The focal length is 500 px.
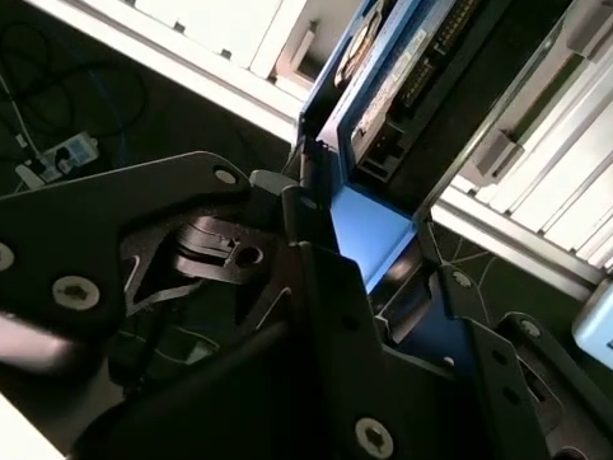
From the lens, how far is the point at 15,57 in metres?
1.199

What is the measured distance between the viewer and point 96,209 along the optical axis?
84mm

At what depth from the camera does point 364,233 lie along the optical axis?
13.5cm

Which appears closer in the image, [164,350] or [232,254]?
[232,254]

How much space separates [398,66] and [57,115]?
1.324 meters

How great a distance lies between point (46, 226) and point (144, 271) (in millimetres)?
25

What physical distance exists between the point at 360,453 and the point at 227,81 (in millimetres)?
375

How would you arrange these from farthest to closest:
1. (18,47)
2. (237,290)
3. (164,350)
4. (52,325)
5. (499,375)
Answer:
1. (164,350)
2. (18,47)
3. (237,290)
4. (499,375)
5. (52,325)

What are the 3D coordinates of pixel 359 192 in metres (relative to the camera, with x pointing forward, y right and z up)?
(0.132, 0.014, 0.010)

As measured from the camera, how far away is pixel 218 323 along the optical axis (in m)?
1.559

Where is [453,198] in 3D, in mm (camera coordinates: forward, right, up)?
(444, 130, 28)

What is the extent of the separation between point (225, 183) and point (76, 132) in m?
1.322

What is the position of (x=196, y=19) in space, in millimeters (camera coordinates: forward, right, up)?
(377, -83, 158)

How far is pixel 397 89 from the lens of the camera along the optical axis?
0.129 m

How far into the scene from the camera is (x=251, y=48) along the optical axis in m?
0.386

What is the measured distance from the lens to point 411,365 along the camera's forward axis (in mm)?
91

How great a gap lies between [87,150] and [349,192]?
130.3 cm

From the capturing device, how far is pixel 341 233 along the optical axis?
13.6 cm

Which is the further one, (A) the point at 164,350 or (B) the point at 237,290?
(A) the point at 164,350

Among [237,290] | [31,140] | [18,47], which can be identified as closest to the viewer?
[237,290]

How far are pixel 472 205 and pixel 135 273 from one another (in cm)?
39.6

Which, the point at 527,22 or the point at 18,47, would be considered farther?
the point at 18,47

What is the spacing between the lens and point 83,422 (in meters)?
0.064
